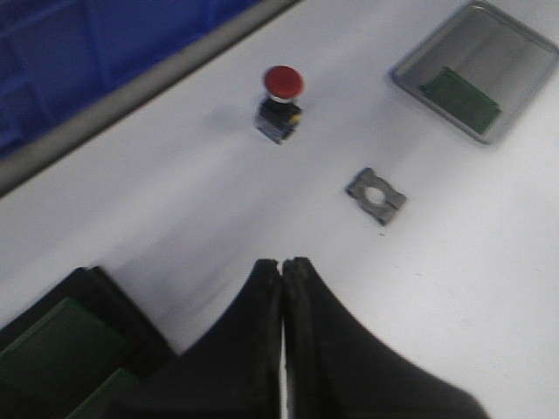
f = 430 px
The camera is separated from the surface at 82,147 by 17.0 inches.
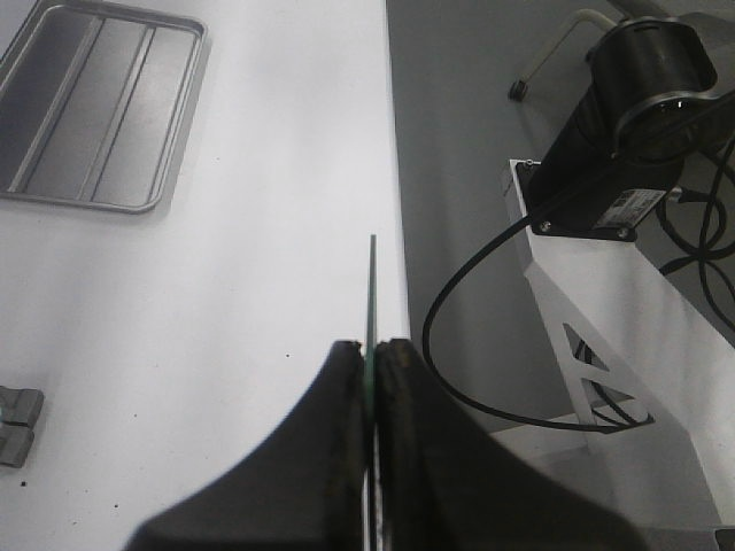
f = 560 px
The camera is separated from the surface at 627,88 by 14.7 inches.
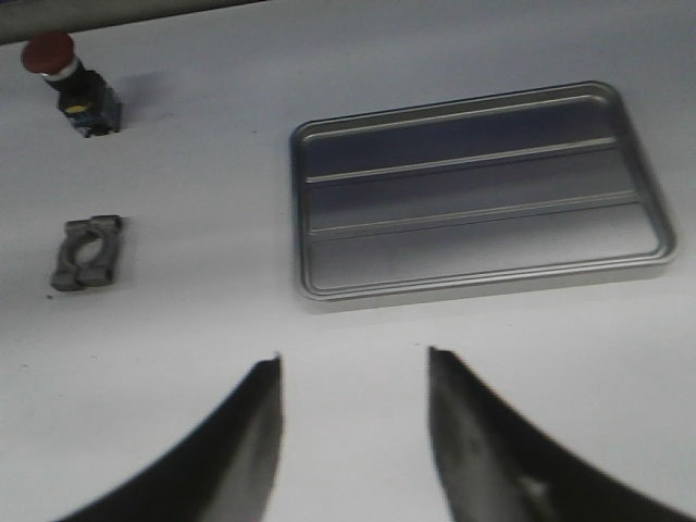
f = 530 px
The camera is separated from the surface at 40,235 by 15.9 inches.
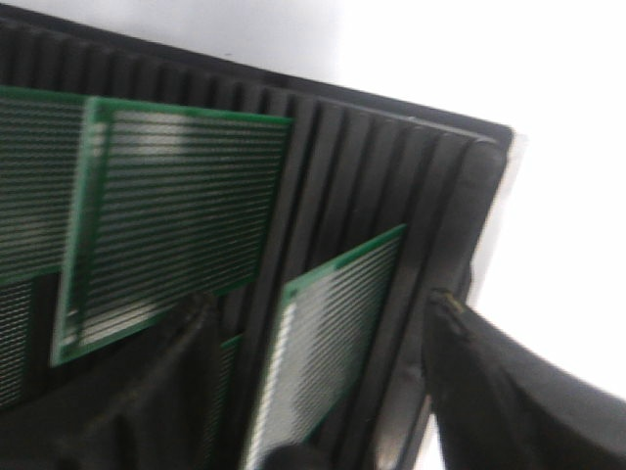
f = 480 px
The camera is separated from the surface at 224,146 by 5.4 inches.
